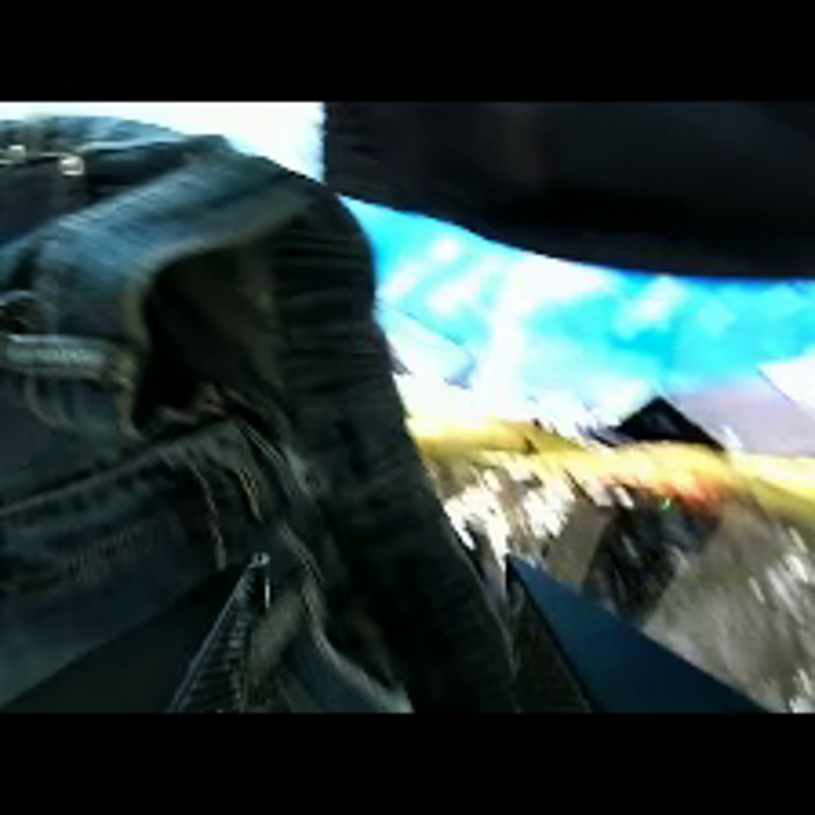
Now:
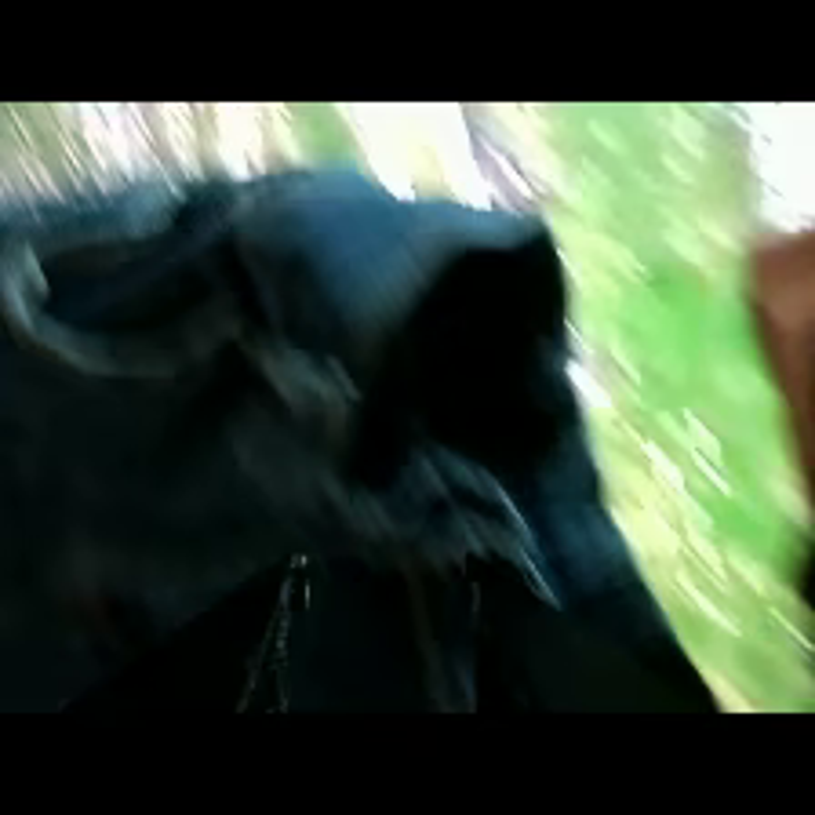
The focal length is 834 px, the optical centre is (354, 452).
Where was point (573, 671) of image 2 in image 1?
on the gripper
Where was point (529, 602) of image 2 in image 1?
on the gripper
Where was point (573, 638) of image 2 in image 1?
on the gripper
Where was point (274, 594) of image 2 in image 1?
on the gripper
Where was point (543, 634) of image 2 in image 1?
on the gripper
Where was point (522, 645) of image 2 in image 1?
on the gripper
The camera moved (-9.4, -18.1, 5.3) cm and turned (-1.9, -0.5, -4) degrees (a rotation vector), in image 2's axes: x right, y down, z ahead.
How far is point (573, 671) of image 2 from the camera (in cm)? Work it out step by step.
Same point in image 1: it moves with the camera, so can't triangulate
Depth by eye ≈ 14.2 cm
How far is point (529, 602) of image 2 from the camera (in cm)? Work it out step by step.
Same point in image 1: it moves with the camera, so can't triangulate
Depth by eye ≈ 17.0 cm
